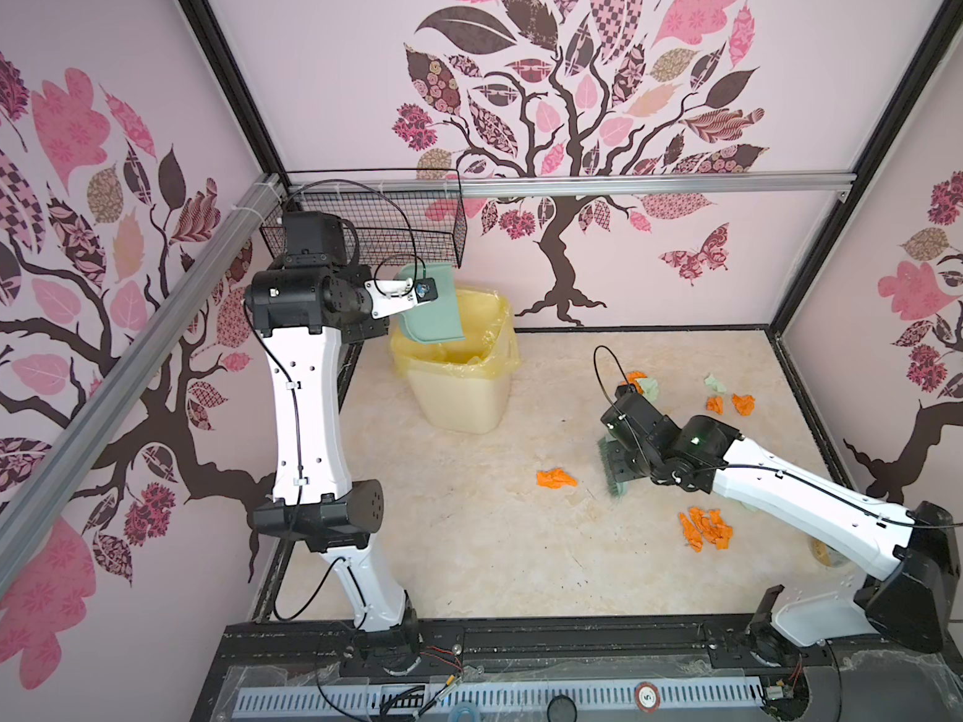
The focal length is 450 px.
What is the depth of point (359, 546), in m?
0.536
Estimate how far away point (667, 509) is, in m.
0.924
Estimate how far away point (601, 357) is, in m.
1.171
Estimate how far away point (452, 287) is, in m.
0.834
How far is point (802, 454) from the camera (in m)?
0.992
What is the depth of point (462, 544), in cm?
87.3
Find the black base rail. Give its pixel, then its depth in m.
(721, 646), 0.751 m
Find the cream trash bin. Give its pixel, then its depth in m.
(453, 400), 0.945 m
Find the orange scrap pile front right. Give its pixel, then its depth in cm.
(698, 526), 87.7 cm
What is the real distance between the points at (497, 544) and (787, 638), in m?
0.501
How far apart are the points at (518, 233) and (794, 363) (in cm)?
81.8
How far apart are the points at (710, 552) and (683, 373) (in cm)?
44.5
